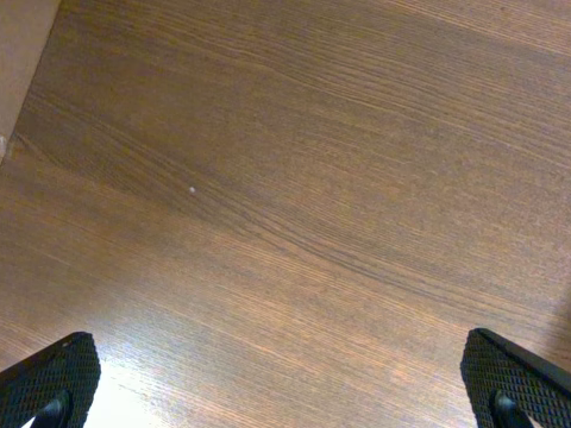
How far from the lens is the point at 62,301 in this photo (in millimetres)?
423

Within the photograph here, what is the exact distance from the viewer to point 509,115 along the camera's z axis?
0.376m

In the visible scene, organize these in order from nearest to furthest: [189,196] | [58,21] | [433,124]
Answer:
[433,124]
[189,196]
[58,21]

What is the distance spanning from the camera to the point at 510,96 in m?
0.377

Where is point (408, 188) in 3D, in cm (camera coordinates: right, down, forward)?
(12.2, -2.5, 38.4)

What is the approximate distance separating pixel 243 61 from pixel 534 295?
0.374 meters

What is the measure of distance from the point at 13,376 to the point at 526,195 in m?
0.414

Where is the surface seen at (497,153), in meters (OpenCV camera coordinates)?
(0.207, -0.058, 0.375)

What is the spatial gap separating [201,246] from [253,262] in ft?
0.192

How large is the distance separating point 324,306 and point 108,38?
381 millimetres

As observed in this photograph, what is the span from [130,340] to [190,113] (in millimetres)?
253

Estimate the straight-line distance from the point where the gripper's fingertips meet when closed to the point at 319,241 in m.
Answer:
0.299

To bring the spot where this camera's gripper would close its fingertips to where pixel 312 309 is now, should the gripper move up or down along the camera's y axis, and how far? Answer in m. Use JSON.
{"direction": "down", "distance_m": 0.062}

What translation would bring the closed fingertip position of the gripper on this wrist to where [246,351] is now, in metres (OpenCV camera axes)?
(-0.038, 0.107, 0.299)

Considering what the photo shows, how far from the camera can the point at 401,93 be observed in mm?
391

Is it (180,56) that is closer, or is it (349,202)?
(349,202)

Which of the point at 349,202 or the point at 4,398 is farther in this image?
the point at 349,202

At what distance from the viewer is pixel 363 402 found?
0.377 metres

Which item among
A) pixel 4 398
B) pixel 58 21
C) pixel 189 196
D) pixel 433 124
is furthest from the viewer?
pixel 58 21

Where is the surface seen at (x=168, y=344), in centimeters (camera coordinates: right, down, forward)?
(-12.3, 13.7, 40.4)

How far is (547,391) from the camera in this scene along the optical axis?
6.7 cm

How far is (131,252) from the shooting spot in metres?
0.416

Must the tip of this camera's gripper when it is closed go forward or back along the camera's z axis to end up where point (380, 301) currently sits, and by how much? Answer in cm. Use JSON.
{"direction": "forward", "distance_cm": 28.5}

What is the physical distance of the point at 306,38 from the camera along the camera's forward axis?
0.407 metres

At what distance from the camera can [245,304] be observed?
1.302ft

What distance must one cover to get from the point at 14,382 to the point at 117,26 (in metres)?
0.463

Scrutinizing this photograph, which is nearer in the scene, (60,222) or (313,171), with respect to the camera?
(313,171)
